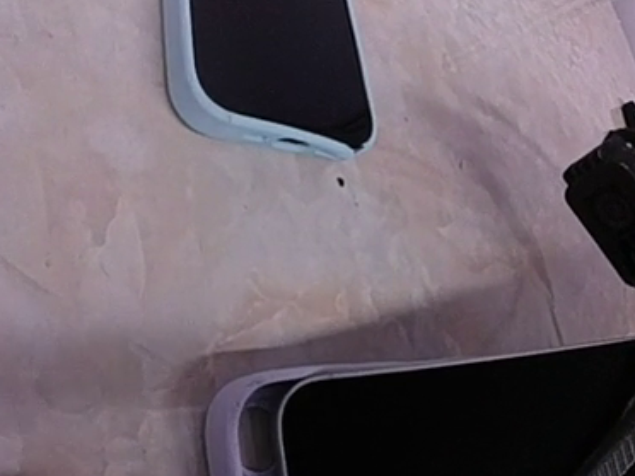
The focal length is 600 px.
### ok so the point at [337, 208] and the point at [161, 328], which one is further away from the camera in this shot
point at [337, 208]

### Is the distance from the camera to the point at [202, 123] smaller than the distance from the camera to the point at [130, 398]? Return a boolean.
false

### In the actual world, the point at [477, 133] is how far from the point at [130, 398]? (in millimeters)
212

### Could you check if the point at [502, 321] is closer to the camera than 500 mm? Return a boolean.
true

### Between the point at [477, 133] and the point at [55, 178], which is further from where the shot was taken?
point at [477, 133]

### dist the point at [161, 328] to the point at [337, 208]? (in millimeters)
77

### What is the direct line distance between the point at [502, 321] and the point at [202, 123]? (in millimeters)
153

